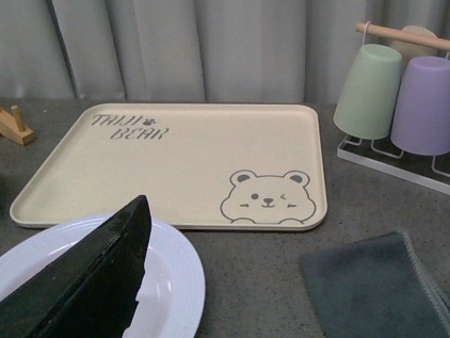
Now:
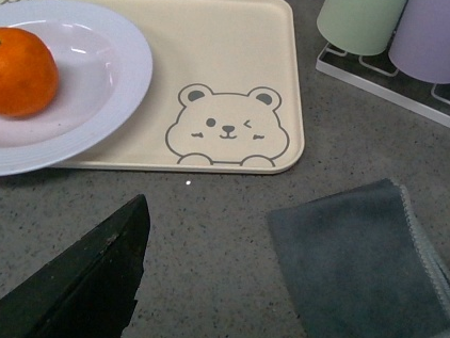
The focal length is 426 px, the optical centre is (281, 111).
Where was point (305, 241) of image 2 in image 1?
[328, 277]
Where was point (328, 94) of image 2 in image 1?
[348, 174]
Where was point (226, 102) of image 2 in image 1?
[267, 182]
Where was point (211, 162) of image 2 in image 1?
[255, 223]
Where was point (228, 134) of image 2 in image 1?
[268, 204]
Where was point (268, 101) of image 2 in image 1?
[299, 180]
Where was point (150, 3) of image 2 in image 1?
[208, 116]
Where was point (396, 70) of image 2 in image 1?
[401, 152]
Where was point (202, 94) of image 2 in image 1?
[248, 177]
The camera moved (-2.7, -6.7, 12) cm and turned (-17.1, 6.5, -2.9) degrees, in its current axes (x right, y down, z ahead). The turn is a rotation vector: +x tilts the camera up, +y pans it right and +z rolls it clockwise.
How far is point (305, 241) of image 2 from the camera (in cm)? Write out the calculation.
In image 1: (328, 277)
Lens distortion: small
Without the rotation = (328, 277) rotated by (17.1, -6.5, 2.9) degrees = (273, 142)
Disparity in y = 142 − 241 = -99 px
Pixels from centre = 142 − 111 = 31 px
Depth = (focal length × move down − pixels from centre × move ahead) ÷ disparity = (426 × (-6.7) − 31 × 12) ÷ (-99) = (-2854.2 − 372) ÷ (-99) = -3226.2 ÷ (-99) = 32.6 cm
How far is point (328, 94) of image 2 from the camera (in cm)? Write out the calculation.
In image 1: (348, 174)
Lens distortion: small
Without the rotation = (348, 174) rotated by (17.1, -6.5, 2.9) degrees = (299, 48)
Disparity in y = 48 − 94 = -46 px
Pixels from centre = 48 − 111 = -63 px
Depth = (focal length × move down − pixels from centre × move ahead) ÷ disparity = (426 × (-6.7) − (-63) × 12) ÷ (-46) = (-2854.2 − (-756)) ÷ (-46) = -2098.2 ÷ (-46) = 45.6 cm
